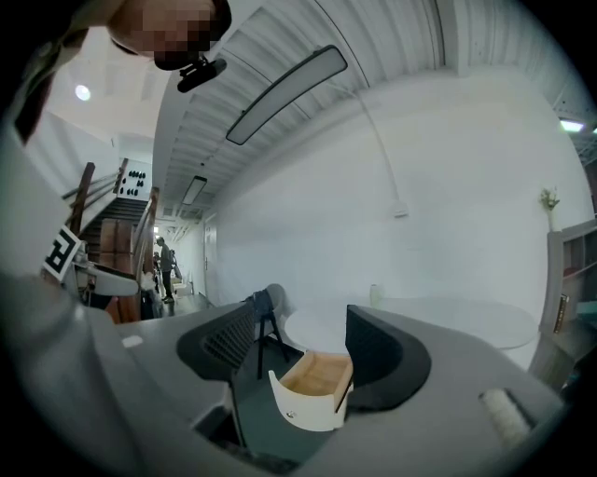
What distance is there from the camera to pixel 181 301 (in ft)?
8.468

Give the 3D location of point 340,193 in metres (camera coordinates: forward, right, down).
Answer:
(1.067, 0.307, -0.324)

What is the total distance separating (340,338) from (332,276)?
60.5 cm

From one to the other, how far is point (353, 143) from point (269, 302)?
5.656 ft

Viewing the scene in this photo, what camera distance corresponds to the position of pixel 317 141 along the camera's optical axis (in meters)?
1.237

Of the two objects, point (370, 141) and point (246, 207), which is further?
point (246, 207)

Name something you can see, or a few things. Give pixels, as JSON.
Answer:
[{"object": "drawer", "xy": [312, 392]}]

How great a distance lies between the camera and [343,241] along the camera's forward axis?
103.0cm

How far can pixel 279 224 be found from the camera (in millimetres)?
1473

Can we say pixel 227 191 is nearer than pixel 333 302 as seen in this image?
No

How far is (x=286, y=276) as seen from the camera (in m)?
1.362

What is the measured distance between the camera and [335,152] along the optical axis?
1.111m

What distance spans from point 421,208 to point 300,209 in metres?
0.965

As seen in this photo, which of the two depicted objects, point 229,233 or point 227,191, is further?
point 227,191

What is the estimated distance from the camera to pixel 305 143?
4.369 feet

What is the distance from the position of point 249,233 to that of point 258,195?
20.79 inches

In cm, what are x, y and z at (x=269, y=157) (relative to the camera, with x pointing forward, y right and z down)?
(169.7, -43.9, -101.0)

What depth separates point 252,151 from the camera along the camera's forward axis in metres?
1.777
